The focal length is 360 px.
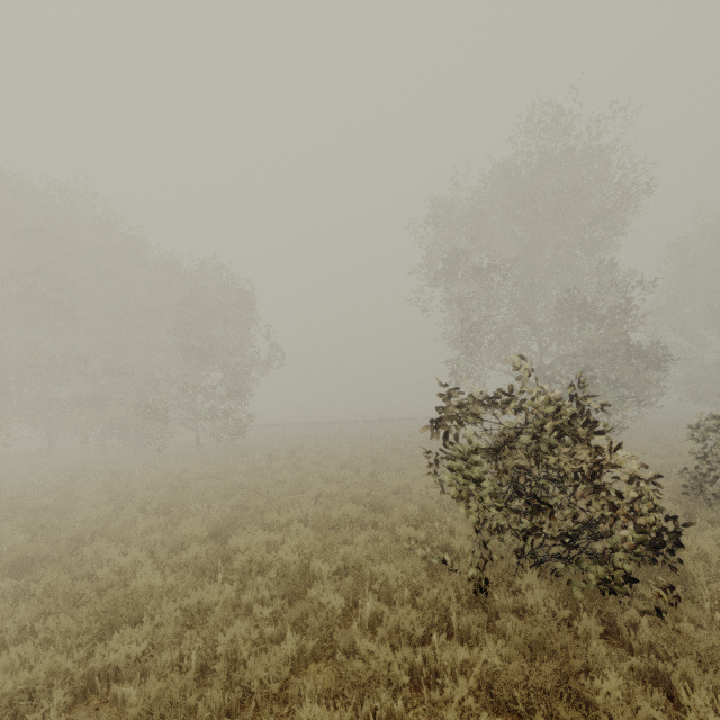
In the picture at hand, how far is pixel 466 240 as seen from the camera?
62.7 ft

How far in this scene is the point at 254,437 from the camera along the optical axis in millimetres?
27531

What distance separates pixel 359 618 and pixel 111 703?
3008 millimetres

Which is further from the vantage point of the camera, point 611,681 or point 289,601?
point 289,601

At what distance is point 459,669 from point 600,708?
54.0 inches

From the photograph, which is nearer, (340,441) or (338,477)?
(338,477)

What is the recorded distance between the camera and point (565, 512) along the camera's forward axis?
515cm

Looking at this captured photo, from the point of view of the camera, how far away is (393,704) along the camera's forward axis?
3602mm

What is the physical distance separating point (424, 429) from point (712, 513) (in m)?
7.95

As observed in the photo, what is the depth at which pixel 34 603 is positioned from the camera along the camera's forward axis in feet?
17.1

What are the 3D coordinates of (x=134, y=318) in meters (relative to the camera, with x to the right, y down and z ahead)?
(-13.16, -2.40, 21.00)

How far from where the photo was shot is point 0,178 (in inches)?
786

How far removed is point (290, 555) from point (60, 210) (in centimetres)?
2588

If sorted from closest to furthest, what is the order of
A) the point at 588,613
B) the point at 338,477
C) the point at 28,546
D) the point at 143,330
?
the point at 588,613
the point at 28,546
the point at 338,477
the point at 143,330

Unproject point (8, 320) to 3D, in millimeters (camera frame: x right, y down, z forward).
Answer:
(-19653, -2233, 20125)

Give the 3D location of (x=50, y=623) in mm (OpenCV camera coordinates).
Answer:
(-4100, 3489, 4762)

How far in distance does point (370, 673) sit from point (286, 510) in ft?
19.0

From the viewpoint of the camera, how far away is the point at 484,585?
4793 mm

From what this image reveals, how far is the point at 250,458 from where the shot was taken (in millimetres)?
18125

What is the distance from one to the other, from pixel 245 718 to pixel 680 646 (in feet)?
15.5

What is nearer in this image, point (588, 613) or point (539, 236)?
point (588, 613)

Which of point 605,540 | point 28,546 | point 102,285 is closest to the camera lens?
point 605,540

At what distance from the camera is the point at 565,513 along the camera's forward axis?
5.14 m
